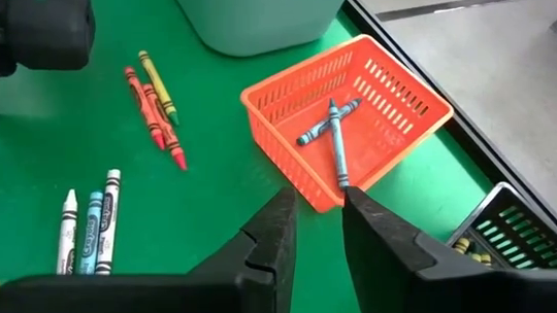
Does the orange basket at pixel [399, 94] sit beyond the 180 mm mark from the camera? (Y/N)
Y

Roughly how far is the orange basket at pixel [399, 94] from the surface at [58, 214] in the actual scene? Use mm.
I get 294 mm.

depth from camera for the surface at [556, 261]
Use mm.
Looks like 245 mm.

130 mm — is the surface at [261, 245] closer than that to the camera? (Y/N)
Y

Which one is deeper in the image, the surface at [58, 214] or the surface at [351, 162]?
The surface at [351, 162] is the more distant one.

